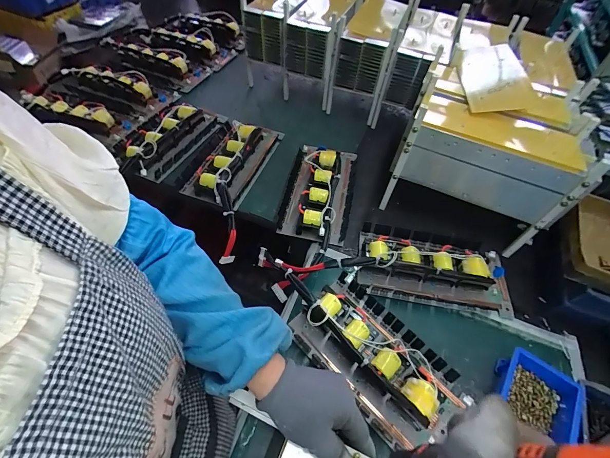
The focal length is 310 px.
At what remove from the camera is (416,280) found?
591 millimetres

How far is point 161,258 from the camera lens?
11.74 inches

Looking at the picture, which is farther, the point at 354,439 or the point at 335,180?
the point at 335,180

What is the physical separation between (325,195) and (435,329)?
0.33m

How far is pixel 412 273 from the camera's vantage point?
582 millimetres

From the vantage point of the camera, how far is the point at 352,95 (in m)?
0.85

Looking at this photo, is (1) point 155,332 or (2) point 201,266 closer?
(1) point 155,332

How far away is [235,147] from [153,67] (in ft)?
1.63

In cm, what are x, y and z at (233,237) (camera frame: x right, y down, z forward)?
(-13.7, 1.7, 58.9)

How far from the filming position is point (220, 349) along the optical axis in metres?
0.29

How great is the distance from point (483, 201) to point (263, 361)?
1.764 feet

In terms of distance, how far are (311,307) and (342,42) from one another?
26.05 inches

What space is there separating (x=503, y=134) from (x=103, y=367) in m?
0.70

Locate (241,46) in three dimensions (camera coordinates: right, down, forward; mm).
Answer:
(-226, -651, 1094)

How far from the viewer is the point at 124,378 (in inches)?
7.44

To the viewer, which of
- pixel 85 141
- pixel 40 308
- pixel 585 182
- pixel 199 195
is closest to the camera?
pixel 40 308

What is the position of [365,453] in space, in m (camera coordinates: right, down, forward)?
(0.062, 0.232, 0.317)

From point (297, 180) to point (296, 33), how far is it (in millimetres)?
375

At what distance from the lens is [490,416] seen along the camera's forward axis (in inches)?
5.43

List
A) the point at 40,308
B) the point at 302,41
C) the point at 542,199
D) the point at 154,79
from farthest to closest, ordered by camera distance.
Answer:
the point at 154,79 → the point at 302,41 → the point at 542,199 → the point at 40,308

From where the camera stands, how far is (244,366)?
27.5 centimetres

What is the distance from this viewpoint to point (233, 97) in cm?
96.2

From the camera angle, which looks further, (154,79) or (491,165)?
(154,79)
